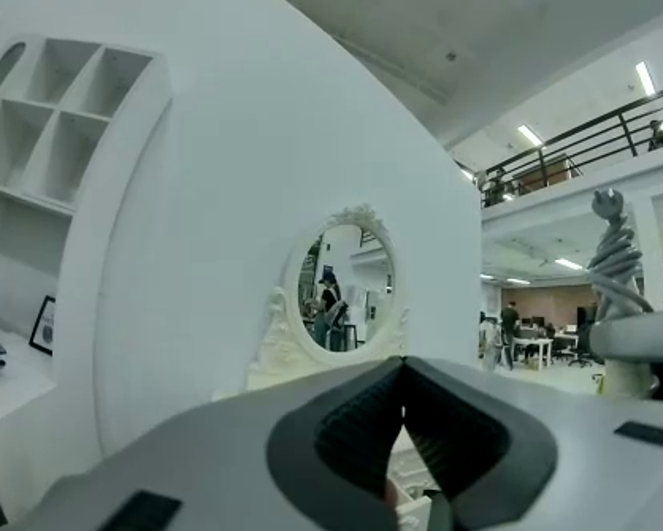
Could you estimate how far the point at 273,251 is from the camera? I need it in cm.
approximately 96.4 centimeters
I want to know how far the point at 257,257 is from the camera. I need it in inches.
approximately 37.2 inches
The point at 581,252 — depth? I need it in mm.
approximately 3168 millimeters
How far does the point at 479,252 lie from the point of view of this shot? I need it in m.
approximately 1.338 meters
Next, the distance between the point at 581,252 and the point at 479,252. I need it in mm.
approximately 4430 millimeters
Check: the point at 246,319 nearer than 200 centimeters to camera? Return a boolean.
true
